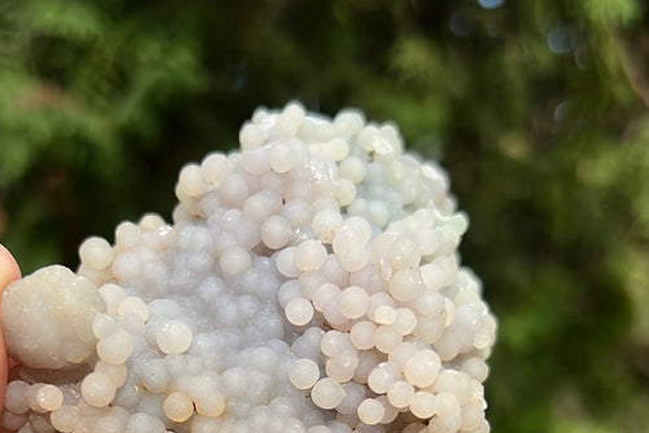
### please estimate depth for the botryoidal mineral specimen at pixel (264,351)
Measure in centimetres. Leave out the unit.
16.5

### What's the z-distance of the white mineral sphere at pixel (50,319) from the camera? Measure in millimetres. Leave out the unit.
159

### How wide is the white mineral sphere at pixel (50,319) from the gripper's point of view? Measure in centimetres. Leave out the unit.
1.3

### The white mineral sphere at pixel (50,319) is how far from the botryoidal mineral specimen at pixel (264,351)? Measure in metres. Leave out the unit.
0.028

